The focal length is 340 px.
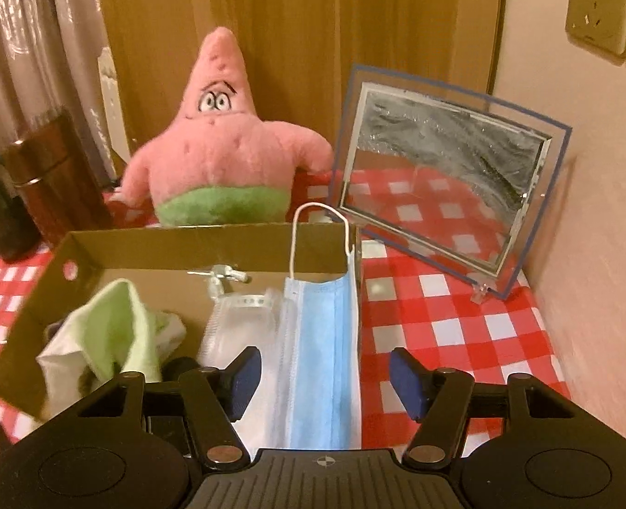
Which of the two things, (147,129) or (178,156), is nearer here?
(178,156)

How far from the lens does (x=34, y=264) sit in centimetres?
39.9

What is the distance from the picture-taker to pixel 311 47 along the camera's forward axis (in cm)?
36.4

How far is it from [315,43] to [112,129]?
0.969 meters

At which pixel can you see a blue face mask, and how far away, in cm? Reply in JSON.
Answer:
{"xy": [321, 358], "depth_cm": 24.7}

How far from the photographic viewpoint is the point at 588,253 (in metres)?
0.226

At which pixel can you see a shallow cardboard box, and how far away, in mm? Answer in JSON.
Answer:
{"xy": [178, 241], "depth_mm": 331}

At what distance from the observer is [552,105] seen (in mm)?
258

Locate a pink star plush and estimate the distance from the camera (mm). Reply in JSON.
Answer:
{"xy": [215, 146], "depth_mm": 309}

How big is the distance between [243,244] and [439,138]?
0.209 metres

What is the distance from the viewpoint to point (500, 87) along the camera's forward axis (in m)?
0.363

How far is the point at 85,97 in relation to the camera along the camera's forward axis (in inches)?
45.47

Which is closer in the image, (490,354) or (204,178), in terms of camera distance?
(490,354)

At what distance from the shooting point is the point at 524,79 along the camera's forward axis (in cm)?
30.2

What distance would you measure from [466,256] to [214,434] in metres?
0.303

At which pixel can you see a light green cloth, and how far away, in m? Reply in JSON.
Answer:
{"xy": [113, 321], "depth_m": 0.239}

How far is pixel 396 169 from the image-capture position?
0.327 meters

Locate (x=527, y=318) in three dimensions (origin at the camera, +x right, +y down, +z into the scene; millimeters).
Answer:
(209, 61, 286)

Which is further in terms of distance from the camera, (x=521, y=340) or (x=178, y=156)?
(x=178, y=156)

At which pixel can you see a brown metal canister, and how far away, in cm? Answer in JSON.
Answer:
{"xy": [53, 174], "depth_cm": 32.3}

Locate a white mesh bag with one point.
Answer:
(238, 326)

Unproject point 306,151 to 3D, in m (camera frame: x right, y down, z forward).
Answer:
(-0.008, -0.110, 0.361)

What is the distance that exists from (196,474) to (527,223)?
0.997 ft
